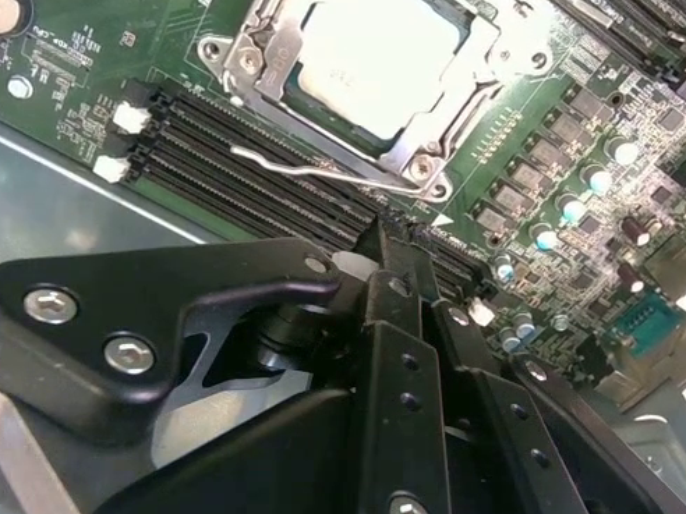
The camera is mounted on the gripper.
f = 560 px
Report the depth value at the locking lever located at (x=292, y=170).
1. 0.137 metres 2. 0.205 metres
2.
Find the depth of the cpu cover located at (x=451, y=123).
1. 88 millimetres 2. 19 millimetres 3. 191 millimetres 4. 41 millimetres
3.
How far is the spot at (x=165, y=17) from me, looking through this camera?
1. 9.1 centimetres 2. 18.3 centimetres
2.
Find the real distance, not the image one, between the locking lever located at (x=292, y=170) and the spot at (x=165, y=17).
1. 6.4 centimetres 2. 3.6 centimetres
1.
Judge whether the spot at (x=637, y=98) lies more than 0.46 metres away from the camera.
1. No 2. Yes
1.
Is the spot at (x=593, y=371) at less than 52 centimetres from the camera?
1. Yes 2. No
1.
